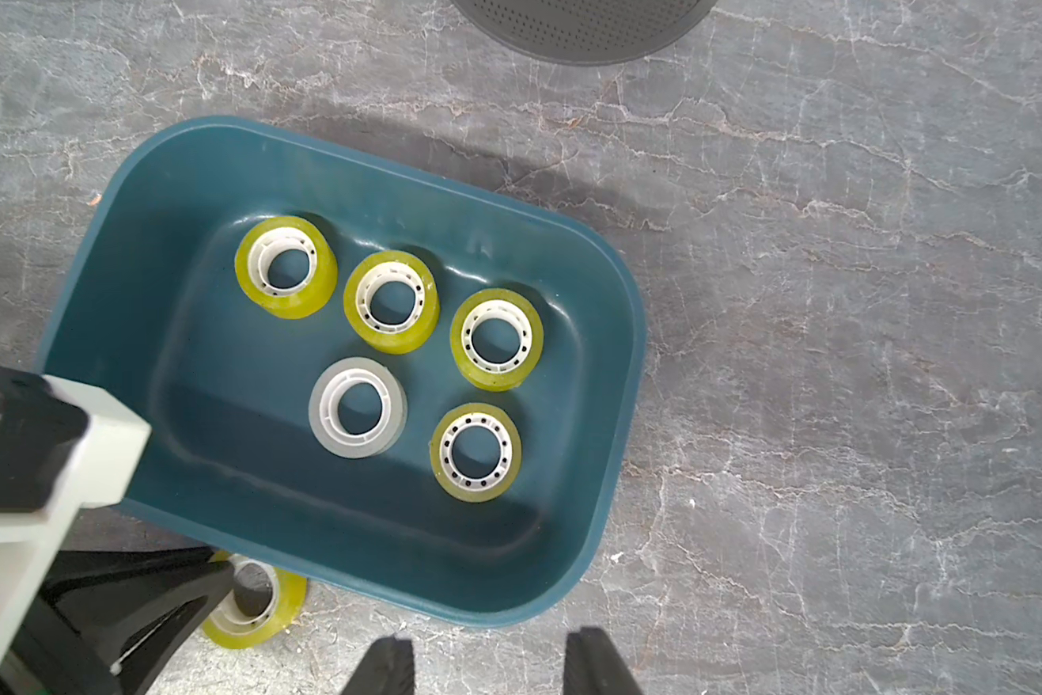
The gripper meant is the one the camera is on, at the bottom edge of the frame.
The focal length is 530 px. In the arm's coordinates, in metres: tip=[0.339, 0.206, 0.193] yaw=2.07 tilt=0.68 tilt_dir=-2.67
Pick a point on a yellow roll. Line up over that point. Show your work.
Yellow roll: pixel (493, 305)
Where the gripper would land: (485, 568)
Gap right in the image ≈ 0.003 m
Gap up in the image ≈ 0.123 m
Image right, in the arm's axes = (cos(yaw), sin(yaw)) = (cos(2.07), sin(2.07)) = (-0.479, 0.878)
Image up, in the arm's axes = (-sin(yaw), cos(yaw)) = (-0.878, -0.479)
Move = gap right × image right + gap up × image up = 0.003 × (-0.479, 0.878) + 0.123 × (-0.878, -0.479) = (-0.109, -0.056) m
Target = tip + move = (0.339, 0.206) + (-0.109, -0.056) = (0.230, 0.150) m
Length of the move = √((-0.109)² + (-0.056)²) = 0.123 m
Lined up to begin with (within 0.02 m)? 0.123 ≥ 0.02, so no
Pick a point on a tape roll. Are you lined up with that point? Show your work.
Tape roll: pixel (276, 236)
Where the gripper would land: (485, 568)
Gap right in the image ≈ -0.113 m
Gap up in the image ≈ 0.158 m
Image right, in the arm's axes = (cos(yaw), sin(yaw)) = (cos(2.07), sin(2.07)) = (-0.479, 0.878)
Image up, in the arm's axes = (-sin(yaw), cos(yaw)) = (-0.878, -0.479)
Move = gap right × image right + gap up × image up = -0.113 × (-0.479, 0.878) + 0.158 × (-0.878, -0.479) = (-0.085, -0.175) m
Target = tip + move = (0.339, 0.206) + (-0.085, -0.175) = (0.254, 0.031) m
Length of the move = √((-0.085)² + (-0.175)²) = 0.195 m
Lined up (within 0.02 m)? 0.195 ≥ 0.02, so no
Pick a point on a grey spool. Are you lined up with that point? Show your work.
Grey spool: pixel (588, 18)
Where the gripper would land: (485, 568)
Gap right in the image ≈ 0.060 m
Gap up in the image ≈ 0.294 m
Image right, in the arm's axes = (cos(yaw), sin(yaw)) = (cos(2.07), sin(2.07)) = (-0.479, 0.878)
Image up, in the arm's axes = (-sin(yaw), cos(yaw)) = (-0.878, -0.479)
Move = gap right × image right + gap up × image up = 0.060 × (-0.479, 0.878) + 0.294 × (-0.878, -0.479) = (-0.287, -0.088) m
Target = tip + move = (0.339, 0.206) + (-0.287, -0.088) = (0.052, 0.118) m
Length of the move = √((-0.287)² + (-0.088)²) = 0.300 m
Lined up (within 0.02 m)? 0.300 ≥ 0.02, so no
